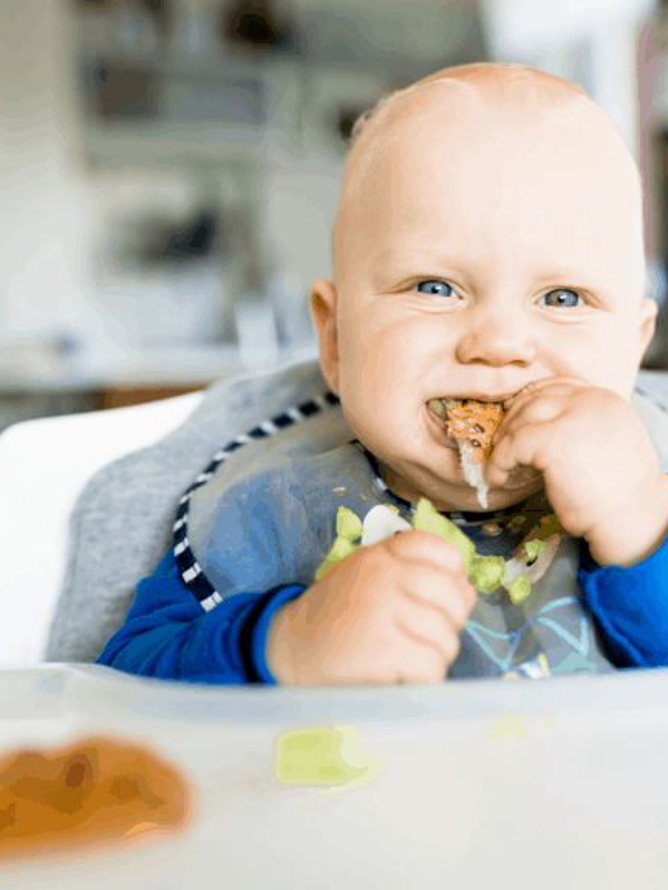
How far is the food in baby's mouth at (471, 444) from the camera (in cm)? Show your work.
Opposite edges: (482, 401), (482, 509)
Physical span ~ 5.4 cm
Span in pixels = 509 - 401 = 108 px
Focal length ~ 910 px
Distance from the camera = focal length * physical span / span in pixels = 910 * 5.4 / 108 = 45.5 cm
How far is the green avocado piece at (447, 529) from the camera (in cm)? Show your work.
Opposite edges: (415, 510), (477, 555)
Physical span ~ 3.7 cm
Span in pixels = sqrt((477 - 415)**2 + (555 - 510)**2) = 77 px
Distance from the camera = focal length * physical span / span in pixels = 910 * 3.7 / 77 = 43.7 cm
